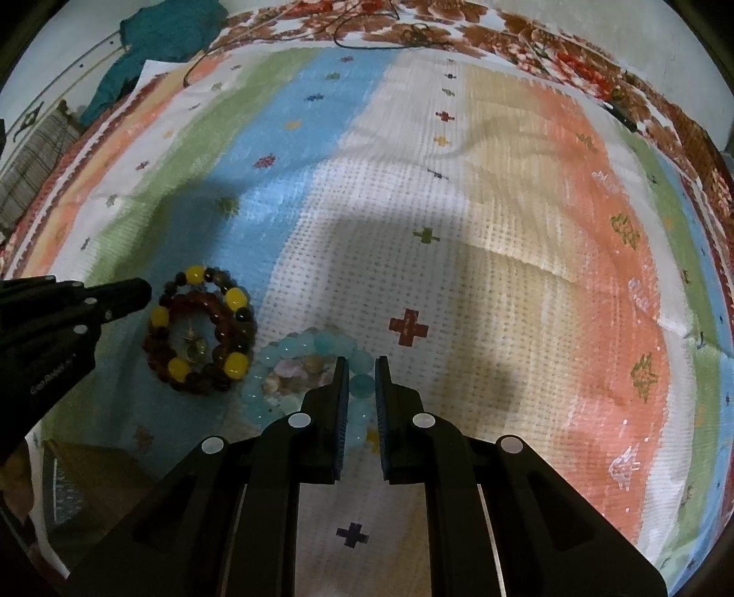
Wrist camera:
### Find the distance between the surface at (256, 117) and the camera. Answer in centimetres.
24.2

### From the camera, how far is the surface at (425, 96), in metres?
0.248

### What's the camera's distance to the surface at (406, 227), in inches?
6.7

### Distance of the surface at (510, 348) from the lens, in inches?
5.5

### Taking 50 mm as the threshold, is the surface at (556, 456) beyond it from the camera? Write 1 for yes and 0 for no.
1

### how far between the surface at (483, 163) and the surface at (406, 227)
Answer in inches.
3.9

